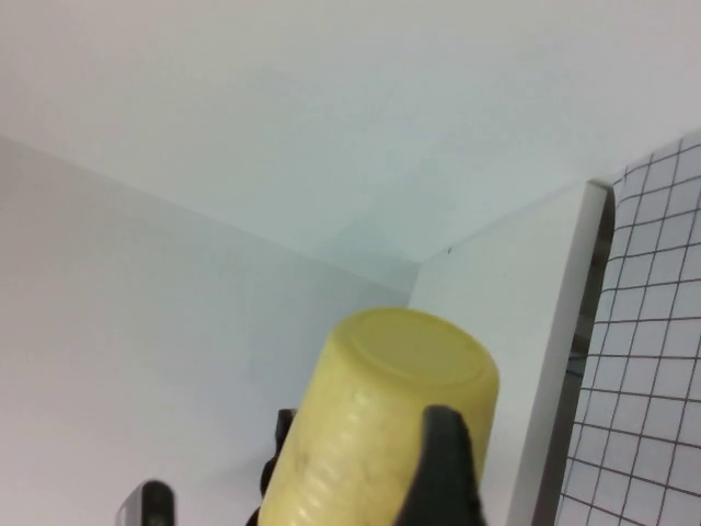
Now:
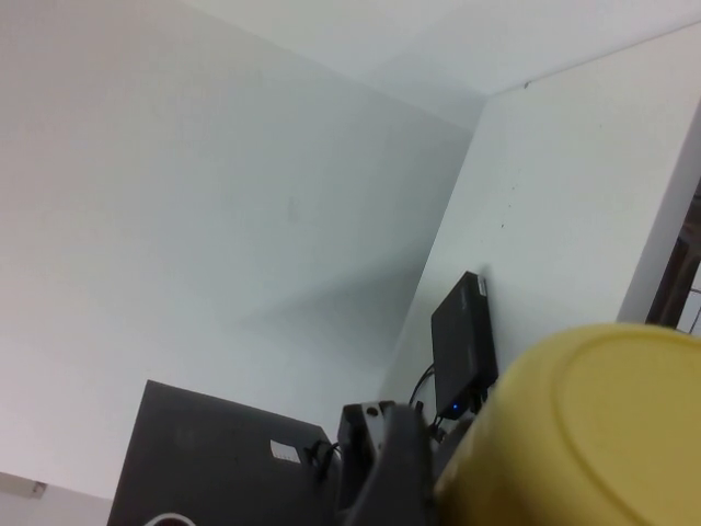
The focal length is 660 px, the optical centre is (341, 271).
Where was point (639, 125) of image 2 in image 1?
[531, 273]
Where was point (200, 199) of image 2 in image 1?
[168, 354]
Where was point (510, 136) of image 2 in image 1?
[440, 292]
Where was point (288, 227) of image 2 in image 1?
[248, 379]
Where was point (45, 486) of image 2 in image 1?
out of view
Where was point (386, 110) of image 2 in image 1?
[335, 275]
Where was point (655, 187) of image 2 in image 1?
[545, 318]
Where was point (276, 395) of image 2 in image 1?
out of view
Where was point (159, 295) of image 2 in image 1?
[124, 445]
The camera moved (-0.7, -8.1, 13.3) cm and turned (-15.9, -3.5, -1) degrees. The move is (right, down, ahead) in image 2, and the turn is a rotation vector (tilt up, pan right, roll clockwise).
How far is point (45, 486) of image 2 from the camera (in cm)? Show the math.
Same point in image 1: out of view, so can't triangulate
Depth ≈ 124.5 cm
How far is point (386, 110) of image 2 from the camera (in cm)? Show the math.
Same point in image 1: (335, 275)
Lens distortion: small
With the camera's turn undone = (335, 275) rotated by (15.9, 3.5, 1) degrees = (378, 87)
Shift in y = 87 - 110 = -23 px
Pixels from centre = 87 - 271 = -184 px
Depth = (focal length * move down - pixels from centre * move ahead) / shift = (660 * (-8.1) - (-184) * 13.3) / (-23) = (-5346 - (-2447.2)) / (-23) = -2898.8 / (-23) = 126.0 cm
